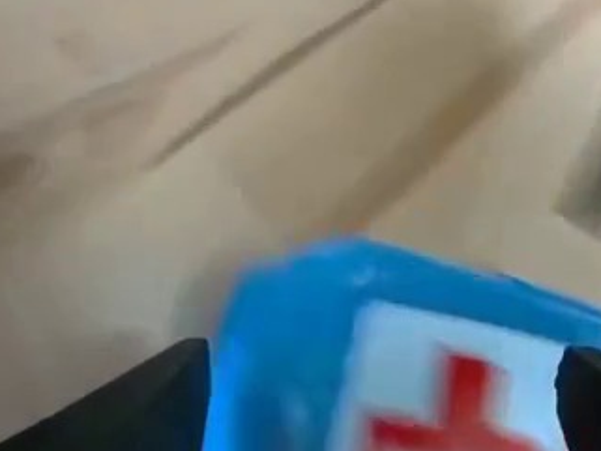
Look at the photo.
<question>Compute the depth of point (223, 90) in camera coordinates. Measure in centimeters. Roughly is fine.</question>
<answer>15</answer>
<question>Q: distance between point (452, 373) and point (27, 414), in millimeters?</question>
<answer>82</answer>
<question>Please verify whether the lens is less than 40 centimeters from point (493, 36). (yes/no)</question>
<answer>Yes.</answer>
